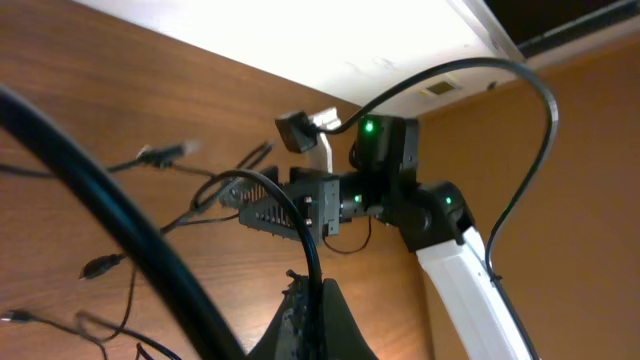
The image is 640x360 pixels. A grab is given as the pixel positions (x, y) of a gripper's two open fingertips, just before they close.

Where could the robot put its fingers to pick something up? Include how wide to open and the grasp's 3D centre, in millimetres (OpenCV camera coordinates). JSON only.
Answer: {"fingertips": [[151, 143], [162, 177]], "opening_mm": 56, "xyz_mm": [-257, -31, 506]}

